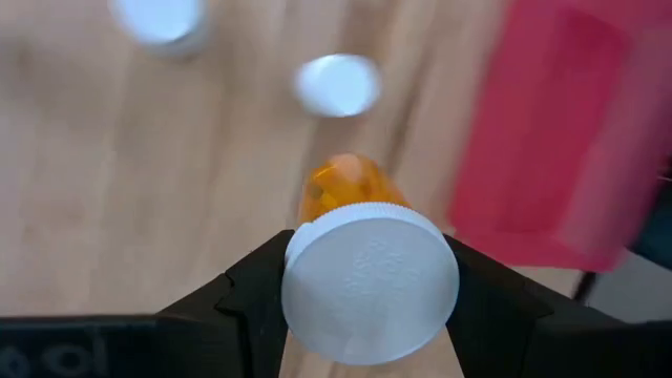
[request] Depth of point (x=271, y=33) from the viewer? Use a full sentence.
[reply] From the look of it, point (x=271, y=33) is 251mm from the camera.
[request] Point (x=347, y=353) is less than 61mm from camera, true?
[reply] Nope
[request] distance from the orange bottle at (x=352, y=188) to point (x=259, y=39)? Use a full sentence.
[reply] The orange bottle at (x=352, y=188) and point (x=259, y=39) are 192mm apart.
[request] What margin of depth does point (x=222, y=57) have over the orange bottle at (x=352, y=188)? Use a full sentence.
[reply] The camera's distance to point (x=222, y=57) is greater than its distance to the orange bottle at (x=352, y=188) by 137mm.
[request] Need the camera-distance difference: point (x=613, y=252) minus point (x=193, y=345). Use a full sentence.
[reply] The front-to-back separation from point (x=193, y=345) back to point (x=613, y=252) is 303mm.
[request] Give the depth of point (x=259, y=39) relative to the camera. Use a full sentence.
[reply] Relative to the camera, point (x=259, y=39) sits at a depth of 249mm.
